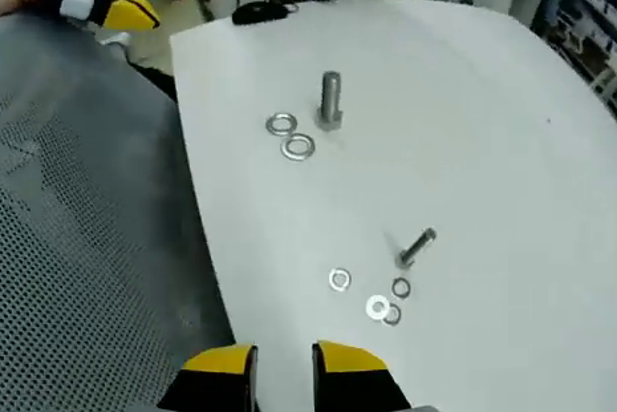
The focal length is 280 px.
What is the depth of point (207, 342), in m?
0.22
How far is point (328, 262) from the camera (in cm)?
23.9
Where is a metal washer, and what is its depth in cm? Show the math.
Pixel: (296, 137)
Edges: (281, 146), (315, 146)
Span in the image = 315 − 281 = 34 px
Physical span ≈ 3.6 cm
Depth = focal length × physical span ÷ span in the image = 280 × 3.6 ÷ 34 = 29.6 cm
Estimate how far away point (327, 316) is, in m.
0.22
